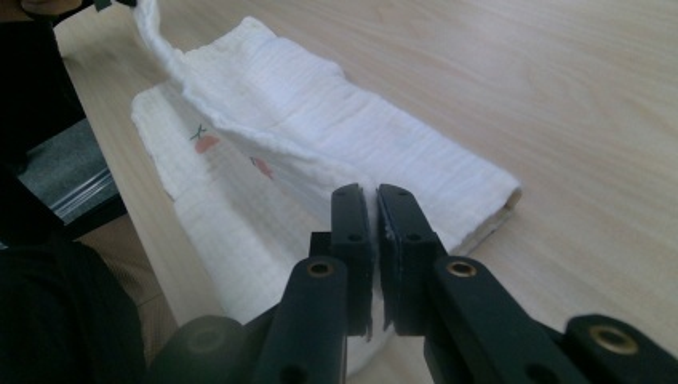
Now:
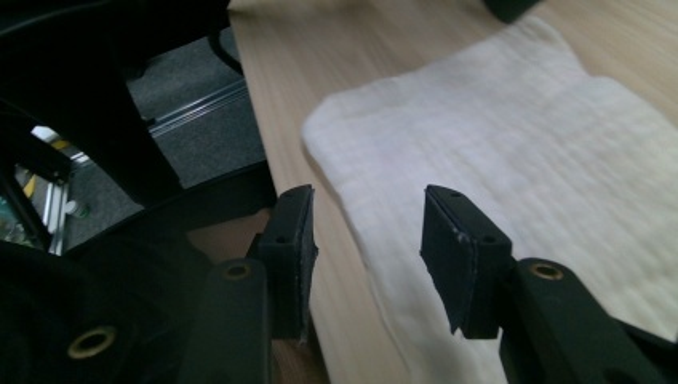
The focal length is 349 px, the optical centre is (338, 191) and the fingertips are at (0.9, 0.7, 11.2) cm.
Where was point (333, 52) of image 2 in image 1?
[139, 68]
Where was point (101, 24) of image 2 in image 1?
out of view
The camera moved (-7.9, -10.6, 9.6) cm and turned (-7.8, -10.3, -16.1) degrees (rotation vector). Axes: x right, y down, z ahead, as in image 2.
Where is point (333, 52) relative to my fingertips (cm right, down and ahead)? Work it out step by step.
Same point in image 1: (139, 68)
Lens distortion: small
With the camera's turn undone = (139, 68) rotated by (7.8, 10.3, 16.1) degrees = (251, -19)
Disparity in x = 251 - 333 = -82 px
Pixels from centre = 251 - 338 = -87 px
Depth = (focal length · move right - pixels from centre · move ahead) / disparity = (349 · (-7.9) - (-87) · 9.6) / (-82) = (-2757.1 - (-835.2)) / (-82) = -1921.9 / (-82) = 23.4 cm
Right of the camera = (x - centre x) · depth / focal length = (333 - 338) · 23.4 / 349 = -0.3 cm
Down from the camera = (y - centre y) · depth / focal length = (52 - 191) · 23.4 / 349 = -9.3 cm
From the fingertips = (right, down, depth) - fingertips = (-0.3, -9.3, 23.4) - (0.9, 0.7, 11.2) = (-1.2, -10.0, 12.2) cm
Would the fingertips close on that exact spot? no
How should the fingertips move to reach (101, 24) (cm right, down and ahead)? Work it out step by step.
Same point in image 1: out of view, so can't triangulate
Estimated depth ≈ 25.1 cm
Right of the camera ≈ -17.2 cm
Down from the camera ≈ -12.1 cm
From the fingertips = (right, down, depth) - fingertips = (-17.2, -12.1, 25.1) - (0.9, 0.7, 11.2) = (-18.1, -12.8, 13.9) cm
Would the fingertips close on that exact spot? no
